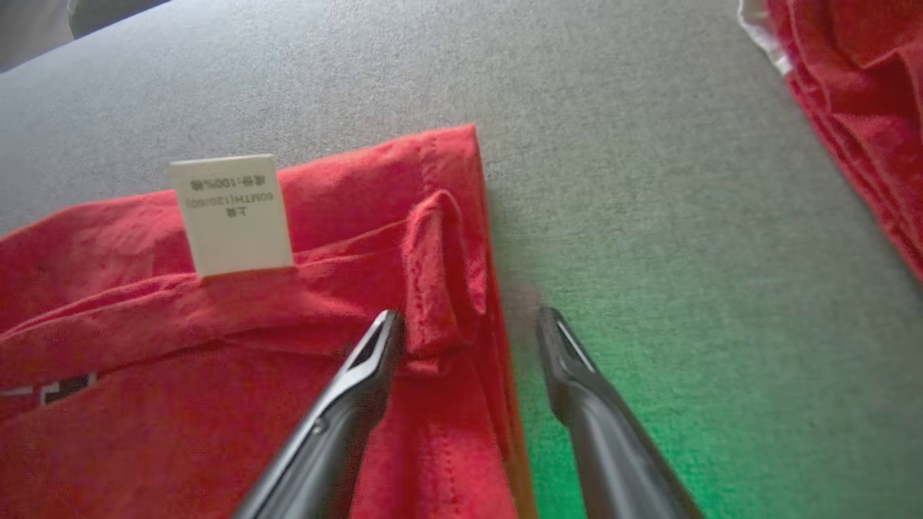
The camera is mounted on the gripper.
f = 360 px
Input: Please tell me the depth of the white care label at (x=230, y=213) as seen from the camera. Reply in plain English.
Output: The white care label at (x=230, y=213) sits 10 cm from the camera.
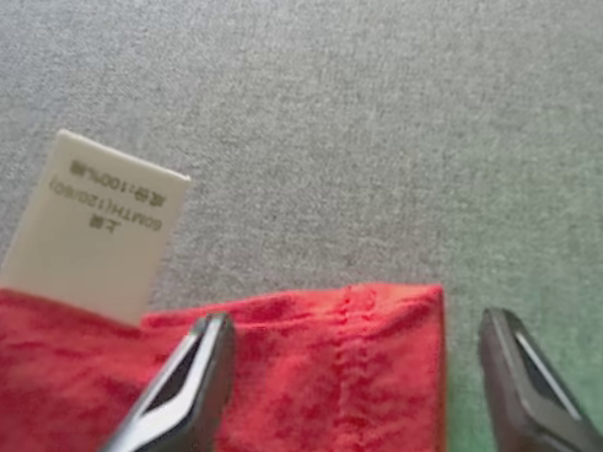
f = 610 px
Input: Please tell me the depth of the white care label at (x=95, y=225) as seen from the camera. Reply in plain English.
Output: The white care label at (x=95, y=225) sits 12 cm from the camera.
